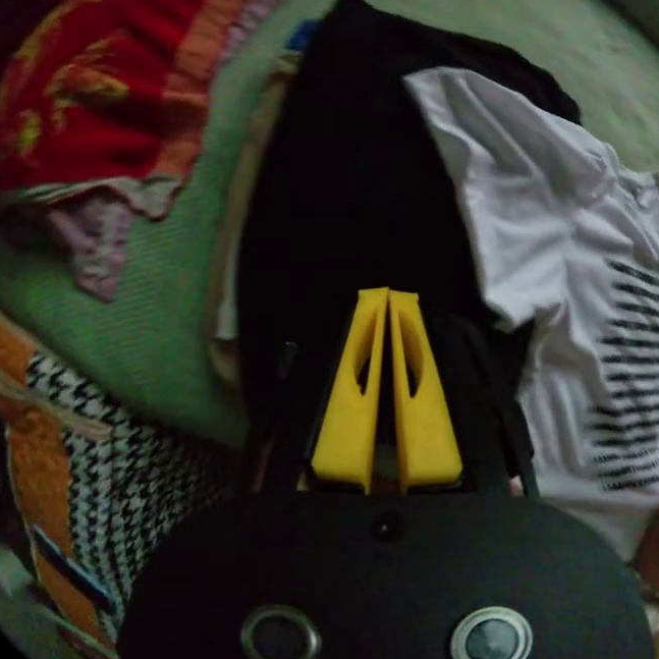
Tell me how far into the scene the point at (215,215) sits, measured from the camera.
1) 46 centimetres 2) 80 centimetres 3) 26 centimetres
3)
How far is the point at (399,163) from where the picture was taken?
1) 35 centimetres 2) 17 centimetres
2)
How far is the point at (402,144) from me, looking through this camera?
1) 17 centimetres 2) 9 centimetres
1)
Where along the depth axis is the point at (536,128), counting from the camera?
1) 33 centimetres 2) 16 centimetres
2)
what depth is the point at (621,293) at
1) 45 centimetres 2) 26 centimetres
2)
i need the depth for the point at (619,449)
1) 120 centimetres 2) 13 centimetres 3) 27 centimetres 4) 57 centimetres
3)
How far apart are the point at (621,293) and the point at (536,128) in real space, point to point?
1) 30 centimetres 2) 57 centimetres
1)
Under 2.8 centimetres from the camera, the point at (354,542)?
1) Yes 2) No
2)
